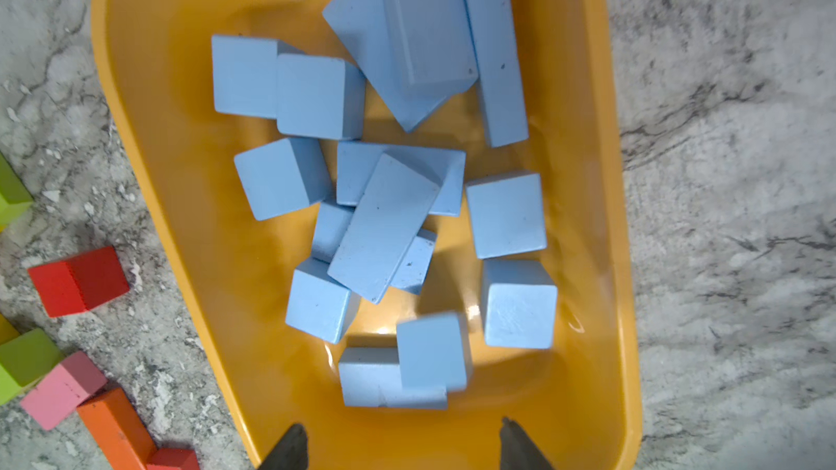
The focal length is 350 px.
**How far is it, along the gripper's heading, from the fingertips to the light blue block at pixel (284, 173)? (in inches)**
approx. 3.6 inches

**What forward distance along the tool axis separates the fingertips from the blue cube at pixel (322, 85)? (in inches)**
approx. 3.7 inches

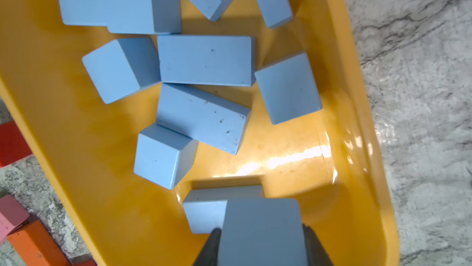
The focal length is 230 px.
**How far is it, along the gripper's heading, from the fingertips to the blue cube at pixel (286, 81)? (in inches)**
approx. 2.3 inches

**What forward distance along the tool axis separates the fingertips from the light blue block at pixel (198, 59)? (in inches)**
approx. 3.1 inches

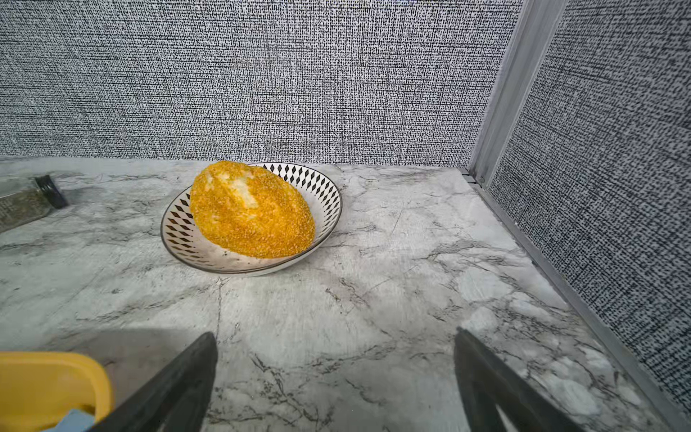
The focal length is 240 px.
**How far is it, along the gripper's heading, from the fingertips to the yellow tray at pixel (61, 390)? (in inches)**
approx. 0.4 inches

